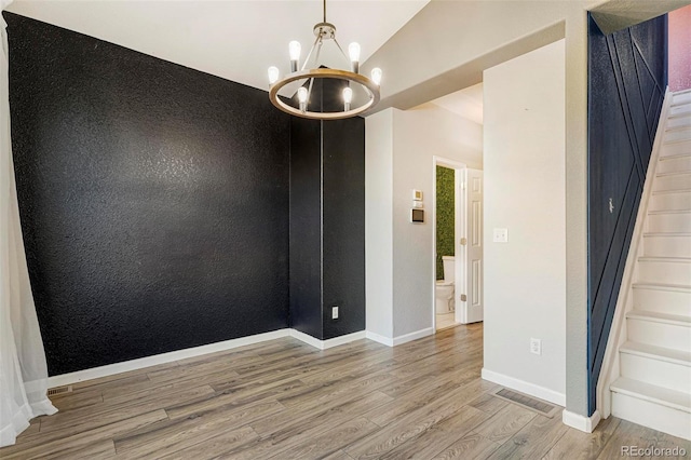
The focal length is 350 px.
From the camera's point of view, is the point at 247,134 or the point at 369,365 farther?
the point at 247,134

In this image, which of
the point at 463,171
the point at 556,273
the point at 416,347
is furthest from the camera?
the point at 463,171

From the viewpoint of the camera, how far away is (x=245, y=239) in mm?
3771

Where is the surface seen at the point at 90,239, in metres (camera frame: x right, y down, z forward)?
(-2.09, 0.07, 2.89)

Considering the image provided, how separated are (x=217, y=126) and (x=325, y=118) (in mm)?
1551

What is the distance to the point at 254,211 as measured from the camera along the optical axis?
151 inches

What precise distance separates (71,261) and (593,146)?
3857 mm

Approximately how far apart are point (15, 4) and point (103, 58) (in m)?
0.58

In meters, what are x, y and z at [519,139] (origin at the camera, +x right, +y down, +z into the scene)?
(1.32, -0.68, 2.68)

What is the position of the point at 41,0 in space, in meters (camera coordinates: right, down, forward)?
(-2.21, -1.67, 2.58)

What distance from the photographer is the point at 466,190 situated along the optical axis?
468 cm

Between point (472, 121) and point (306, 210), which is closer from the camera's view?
point (306, 210)

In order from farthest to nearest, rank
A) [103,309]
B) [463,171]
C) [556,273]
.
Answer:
1. [463,171]
2. [103,309]
3. [556,273]

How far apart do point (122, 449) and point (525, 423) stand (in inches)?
95.3

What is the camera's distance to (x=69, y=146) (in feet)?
9.28

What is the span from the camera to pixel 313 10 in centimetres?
311

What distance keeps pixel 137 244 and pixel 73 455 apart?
163 centimetres

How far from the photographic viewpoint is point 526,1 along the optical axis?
2.42 m

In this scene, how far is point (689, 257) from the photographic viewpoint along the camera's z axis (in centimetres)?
279

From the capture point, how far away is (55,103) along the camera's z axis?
278 centimetres

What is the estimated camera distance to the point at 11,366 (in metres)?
2.15

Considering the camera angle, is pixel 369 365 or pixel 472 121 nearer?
pixel 369 365

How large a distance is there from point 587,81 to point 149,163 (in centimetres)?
342
